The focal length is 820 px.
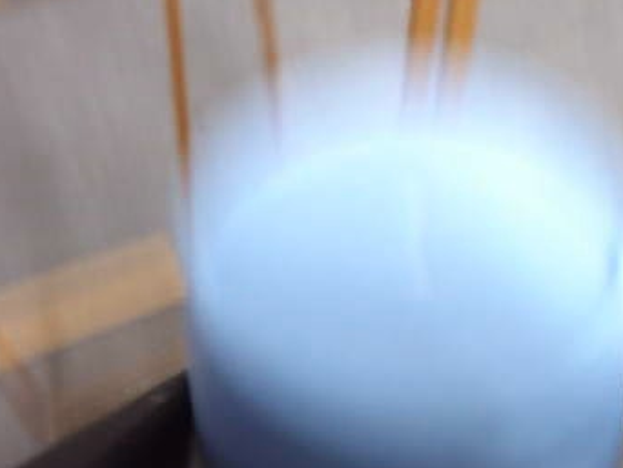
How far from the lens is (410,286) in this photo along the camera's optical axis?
0.10 m

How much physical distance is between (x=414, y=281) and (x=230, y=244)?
24mm

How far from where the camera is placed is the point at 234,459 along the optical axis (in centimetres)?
9.7

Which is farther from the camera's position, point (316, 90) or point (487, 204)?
point (316, 90)

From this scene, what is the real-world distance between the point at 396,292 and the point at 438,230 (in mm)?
12

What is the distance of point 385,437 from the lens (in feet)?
0.28

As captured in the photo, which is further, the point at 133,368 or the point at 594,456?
the point at 133,368

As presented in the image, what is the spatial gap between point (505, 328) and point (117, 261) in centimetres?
21.8

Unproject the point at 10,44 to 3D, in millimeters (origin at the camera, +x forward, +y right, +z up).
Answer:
(370, -126, 80)

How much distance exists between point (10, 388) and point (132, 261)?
5.5cm

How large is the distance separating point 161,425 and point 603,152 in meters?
0.25

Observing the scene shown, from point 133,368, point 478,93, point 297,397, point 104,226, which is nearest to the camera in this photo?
point 297,397

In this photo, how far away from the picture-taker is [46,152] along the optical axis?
0.33 metres

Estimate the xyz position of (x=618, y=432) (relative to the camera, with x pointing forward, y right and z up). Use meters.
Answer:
(0.103, 0.040, -0.026)

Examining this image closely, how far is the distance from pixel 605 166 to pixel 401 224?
235 millimetres

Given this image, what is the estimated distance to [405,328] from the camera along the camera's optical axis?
9.2 cm

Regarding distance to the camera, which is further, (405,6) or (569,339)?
(405,6)

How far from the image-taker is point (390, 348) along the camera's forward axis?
9.1 centimetres

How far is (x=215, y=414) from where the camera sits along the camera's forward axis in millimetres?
100

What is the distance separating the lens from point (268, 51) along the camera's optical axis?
0.36 metres

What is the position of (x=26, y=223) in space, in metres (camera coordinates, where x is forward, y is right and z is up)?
(0.304, -0.099, 0.004)

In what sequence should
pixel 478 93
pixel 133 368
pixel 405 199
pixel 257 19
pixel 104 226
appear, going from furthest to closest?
pixel 257 19 > pixel 478 93 > pixel 104 226 > pixel 133 368 > pixel 405 199

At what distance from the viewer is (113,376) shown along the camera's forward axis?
0.862ft
